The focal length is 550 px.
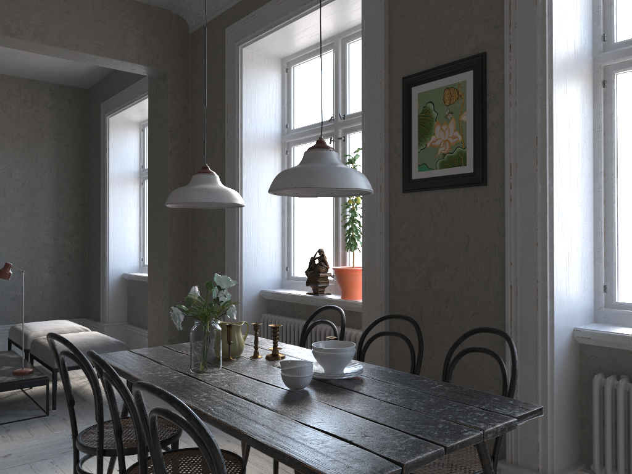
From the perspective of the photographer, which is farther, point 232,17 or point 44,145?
point 44,145

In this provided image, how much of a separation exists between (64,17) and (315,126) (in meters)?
2.12

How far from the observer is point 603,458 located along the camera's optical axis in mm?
2297

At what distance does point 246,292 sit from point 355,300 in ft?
3.52

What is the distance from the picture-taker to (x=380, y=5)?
301 cm

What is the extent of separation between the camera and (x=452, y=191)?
267cm

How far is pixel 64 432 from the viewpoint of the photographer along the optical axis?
145 inches

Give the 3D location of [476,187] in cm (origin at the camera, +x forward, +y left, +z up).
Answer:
(257, -64, 23)

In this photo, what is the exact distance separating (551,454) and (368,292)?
1.23 metres

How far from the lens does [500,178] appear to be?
247 centimetres

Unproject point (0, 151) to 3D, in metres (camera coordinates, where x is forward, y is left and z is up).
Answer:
(6.55, 4.07, 1.02)

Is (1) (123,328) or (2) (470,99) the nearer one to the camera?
(2) (470,99)

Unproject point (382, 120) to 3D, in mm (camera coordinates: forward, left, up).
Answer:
(2996, -234, 638)

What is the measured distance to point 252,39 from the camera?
4.05 m

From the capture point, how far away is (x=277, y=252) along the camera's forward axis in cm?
439

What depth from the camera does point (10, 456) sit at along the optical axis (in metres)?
3.26

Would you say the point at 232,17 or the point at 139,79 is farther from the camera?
the point at 139,79

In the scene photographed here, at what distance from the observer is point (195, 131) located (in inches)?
189

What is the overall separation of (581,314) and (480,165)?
0.80 m

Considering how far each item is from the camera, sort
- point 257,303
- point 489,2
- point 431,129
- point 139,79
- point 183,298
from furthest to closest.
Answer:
point 139,79
point 183,298
point 257,303
point 431,129
point 489,2

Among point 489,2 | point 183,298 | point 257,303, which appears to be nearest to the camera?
point 489,2

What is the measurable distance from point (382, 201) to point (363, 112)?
55 centimetres

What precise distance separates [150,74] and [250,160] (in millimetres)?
1462
